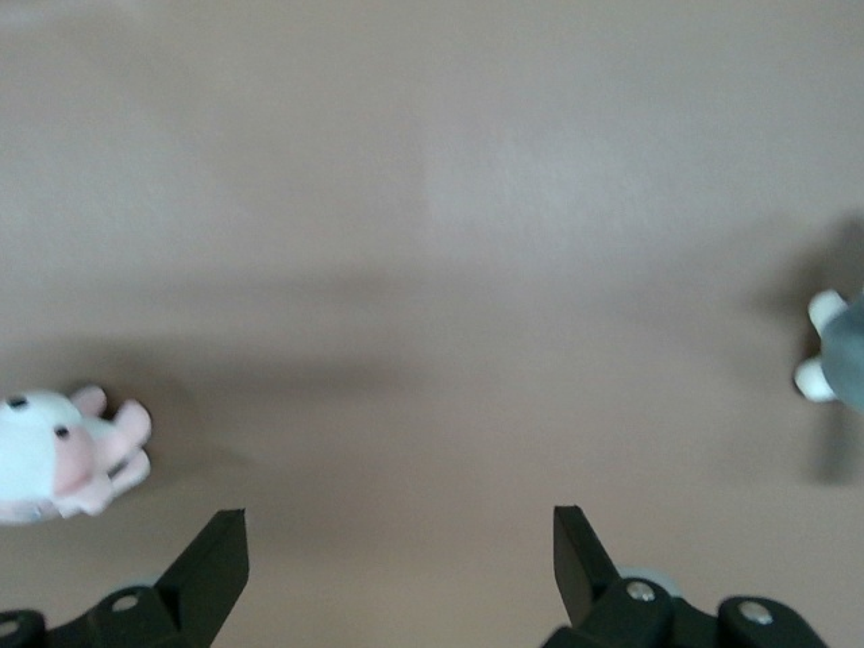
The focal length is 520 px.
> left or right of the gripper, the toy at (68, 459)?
Left.
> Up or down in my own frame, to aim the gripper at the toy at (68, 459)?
Down.
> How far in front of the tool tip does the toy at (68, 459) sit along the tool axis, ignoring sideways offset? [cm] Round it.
About 29 cm.
